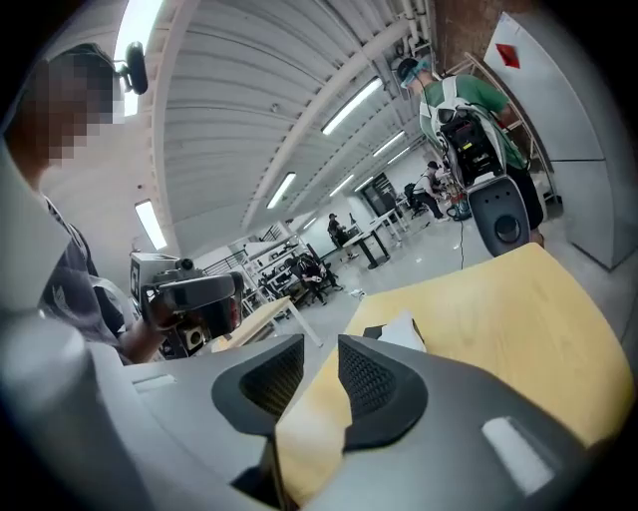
Depth to the tissue box at (375,330), please. No need to be exact. Answer in a sentence. -> Its depth is about 1 ft.
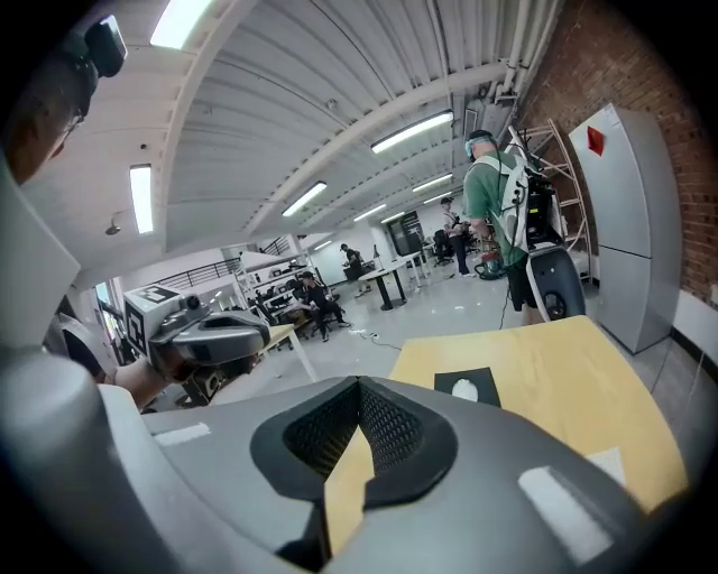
Depth to the surface at (321,224), please. No need to be exact. Answer in a sentence. -> Its depth is about 16 ft.
